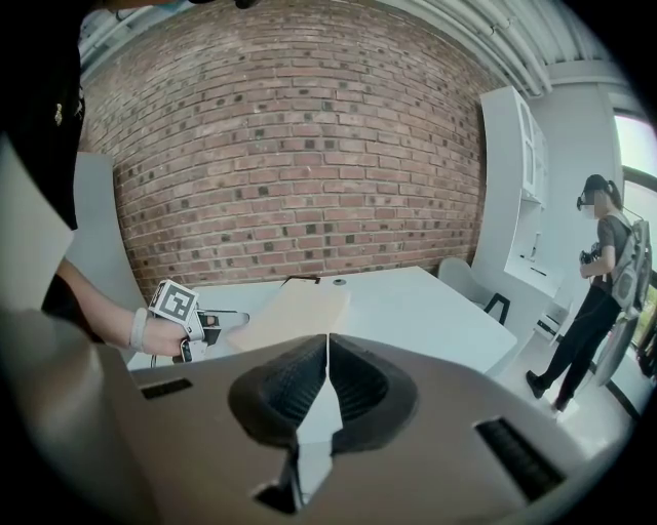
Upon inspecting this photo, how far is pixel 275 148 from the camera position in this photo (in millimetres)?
526

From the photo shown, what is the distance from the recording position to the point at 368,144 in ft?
1.899

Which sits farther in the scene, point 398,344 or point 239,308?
point 239,308

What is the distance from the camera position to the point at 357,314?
51.2cm

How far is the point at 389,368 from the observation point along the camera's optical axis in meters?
0.062

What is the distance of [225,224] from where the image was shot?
1.953 feet

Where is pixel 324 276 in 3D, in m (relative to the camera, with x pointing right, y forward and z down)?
(-0.012, 0.775, 0.085)

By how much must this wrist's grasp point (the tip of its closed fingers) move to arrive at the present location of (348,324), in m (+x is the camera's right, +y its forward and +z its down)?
(0.075, 0.365, 0.155)

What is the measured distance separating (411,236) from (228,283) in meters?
0.989

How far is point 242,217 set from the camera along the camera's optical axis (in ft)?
1.975

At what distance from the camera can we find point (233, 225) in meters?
0.604

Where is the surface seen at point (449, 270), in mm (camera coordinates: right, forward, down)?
(743, 804, 66)

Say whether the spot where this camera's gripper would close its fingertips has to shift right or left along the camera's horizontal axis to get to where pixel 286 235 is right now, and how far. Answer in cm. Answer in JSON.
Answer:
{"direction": "left", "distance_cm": 17.1}

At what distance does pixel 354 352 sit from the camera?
0.263ft

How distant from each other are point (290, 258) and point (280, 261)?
46mm

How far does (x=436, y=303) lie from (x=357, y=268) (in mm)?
403

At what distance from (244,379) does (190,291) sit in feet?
0.930

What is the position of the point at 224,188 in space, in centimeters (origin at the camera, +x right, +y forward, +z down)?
(-42.8, 54.2, -29.7)

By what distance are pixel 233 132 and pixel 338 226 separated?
60.5cm

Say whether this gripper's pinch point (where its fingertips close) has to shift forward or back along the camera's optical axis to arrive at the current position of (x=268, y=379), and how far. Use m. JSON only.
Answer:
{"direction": "back", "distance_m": 0.052}

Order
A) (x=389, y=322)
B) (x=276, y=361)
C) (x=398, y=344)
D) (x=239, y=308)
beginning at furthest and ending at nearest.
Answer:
(x=239, y=308)
(x=389, y=322)
(x=398, y=344)
(x=276, y=361)

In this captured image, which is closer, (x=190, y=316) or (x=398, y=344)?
(x=190, y=316)

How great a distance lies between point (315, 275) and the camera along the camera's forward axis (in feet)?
2.506

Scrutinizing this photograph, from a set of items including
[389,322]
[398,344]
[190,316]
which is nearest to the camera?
[190,316]

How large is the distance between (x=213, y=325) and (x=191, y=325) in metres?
0.046

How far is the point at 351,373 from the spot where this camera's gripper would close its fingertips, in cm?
3.8

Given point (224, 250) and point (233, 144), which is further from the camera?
point (224, 250)
